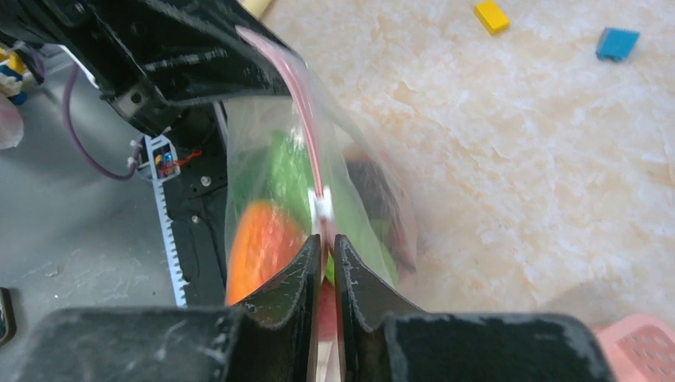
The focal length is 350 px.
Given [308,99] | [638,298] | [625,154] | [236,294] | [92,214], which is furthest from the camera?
[92,214]

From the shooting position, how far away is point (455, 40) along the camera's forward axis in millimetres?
479

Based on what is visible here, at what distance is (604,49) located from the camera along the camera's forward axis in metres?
0.419

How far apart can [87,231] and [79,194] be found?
66mm

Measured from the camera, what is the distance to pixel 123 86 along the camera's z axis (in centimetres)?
17.7

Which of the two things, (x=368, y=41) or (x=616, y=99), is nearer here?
(x=616, y=99)

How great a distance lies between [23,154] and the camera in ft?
1.842

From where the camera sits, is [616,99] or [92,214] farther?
[92,214]

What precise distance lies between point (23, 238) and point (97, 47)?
0.509m

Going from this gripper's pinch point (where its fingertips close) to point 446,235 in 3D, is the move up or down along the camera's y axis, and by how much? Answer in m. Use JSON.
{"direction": "down", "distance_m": 0.028}

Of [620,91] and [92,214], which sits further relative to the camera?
[92,214]

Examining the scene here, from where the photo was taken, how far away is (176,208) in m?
0.472

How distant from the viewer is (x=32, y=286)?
1.565ft

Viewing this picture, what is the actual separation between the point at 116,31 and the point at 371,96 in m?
0.357

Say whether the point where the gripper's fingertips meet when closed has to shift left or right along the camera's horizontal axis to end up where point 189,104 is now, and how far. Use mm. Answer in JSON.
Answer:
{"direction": "left", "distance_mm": 75}

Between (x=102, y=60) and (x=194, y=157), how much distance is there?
33.2 centimetres

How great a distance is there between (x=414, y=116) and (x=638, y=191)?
26.3 centimetres

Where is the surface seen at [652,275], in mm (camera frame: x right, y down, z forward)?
(322, 84, 348)

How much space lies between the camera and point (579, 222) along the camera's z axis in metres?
0.376

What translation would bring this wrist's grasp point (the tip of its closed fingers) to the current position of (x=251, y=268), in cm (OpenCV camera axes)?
(-4.1, 1.8, 2.8)

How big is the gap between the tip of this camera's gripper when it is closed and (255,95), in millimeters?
82

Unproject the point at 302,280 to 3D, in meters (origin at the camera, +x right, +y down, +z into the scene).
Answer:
(-0.009, 0.023, 0.092)

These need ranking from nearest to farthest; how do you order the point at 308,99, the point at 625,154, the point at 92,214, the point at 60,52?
the point at 308,99 → the point at 625,154 → the point at 92,214 → the point at 60,52

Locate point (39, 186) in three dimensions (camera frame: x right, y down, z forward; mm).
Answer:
(-468, -11, 533)

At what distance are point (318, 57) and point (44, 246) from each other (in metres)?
0.487

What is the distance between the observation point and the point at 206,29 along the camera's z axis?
14.6 centimetres

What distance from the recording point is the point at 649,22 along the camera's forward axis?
43.4 cm
